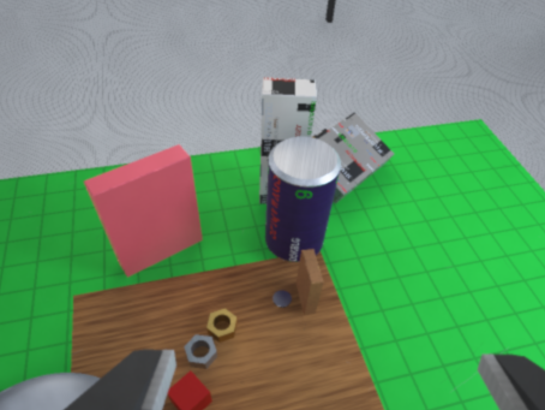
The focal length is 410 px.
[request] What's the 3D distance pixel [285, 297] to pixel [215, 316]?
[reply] about 7 centimeters
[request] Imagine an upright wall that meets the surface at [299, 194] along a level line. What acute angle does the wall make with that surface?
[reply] about 0°
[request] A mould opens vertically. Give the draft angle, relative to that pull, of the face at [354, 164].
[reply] about 70°
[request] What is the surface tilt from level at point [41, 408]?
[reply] about 29°
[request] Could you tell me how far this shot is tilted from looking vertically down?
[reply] about 43°
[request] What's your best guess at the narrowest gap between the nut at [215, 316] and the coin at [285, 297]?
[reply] about 4 centimeters
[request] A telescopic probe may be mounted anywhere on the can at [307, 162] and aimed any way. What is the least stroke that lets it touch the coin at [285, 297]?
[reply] about 4 centimeters
